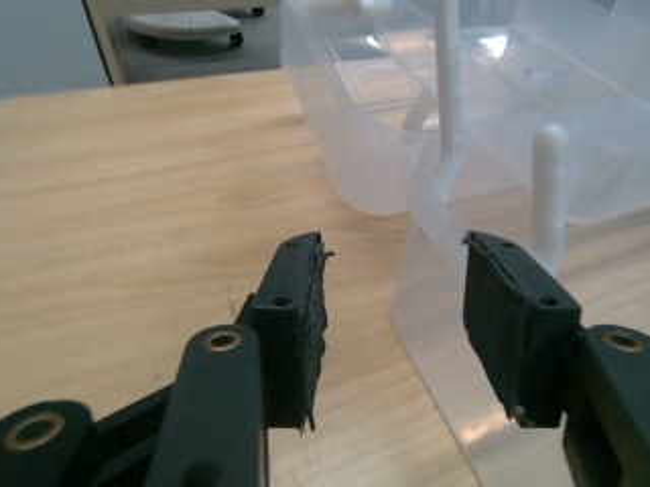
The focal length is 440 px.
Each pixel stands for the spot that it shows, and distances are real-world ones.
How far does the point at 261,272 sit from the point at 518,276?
24.5 cm

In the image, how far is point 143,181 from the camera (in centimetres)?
43.4

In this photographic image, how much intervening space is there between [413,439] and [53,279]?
0.317m

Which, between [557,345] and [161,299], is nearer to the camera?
[557,345]

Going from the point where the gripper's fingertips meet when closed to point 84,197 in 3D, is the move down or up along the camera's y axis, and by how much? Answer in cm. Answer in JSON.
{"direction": "up", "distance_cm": 5.1}

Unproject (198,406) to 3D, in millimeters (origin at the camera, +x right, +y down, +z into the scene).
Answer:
(-17, 21, 59)

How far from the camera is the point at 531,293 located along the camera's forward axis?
0.253 ft

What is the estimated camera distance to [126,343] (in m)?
0.306

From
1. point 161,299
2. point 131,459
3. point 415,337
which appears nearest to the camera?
point 131,459

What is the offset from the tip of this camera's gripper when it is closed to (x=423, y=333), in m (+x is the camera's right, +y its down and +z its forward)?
(0.039, 0.043, 0.132)

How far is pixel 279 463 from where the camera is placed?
0.222 meters

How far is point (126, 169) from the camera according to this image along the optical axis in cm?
45.1

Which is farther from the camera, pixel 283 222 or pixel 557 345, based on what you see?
pixel 283 222

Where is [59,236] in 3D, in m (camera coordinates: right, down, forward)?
(-0.235, -0.006, 0.404)

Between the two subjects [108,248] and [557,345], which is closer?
[557,345]

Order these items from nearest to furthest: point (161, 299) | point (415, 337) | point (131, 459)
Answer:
point (131, 459) < point (415, 337) < point (161, 299)

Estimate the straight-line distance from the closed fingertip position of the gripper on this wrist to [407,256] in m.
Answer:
0.176

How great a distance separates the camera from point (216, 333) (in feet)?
0.246

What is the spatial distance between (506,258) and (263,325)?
0.052 metres

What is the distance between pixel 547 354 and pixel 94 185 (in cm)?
45.8

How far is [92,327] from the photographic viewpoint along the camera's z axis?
0.327m

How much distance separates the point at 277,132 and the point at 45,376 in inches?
10.71

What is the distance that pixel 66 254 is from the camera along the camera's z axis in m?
0.388

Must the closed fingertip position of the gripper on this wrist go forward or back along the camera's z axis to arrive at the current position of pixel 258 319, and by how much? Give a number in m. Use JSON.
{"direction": "back", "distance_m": 0.035}

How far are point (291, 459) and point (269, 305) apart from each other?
6.85 inches

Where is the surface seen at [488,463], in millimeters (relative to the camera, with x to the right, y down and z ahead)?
(73, 99, 193)

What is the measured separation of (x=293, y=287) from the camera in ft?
0.276
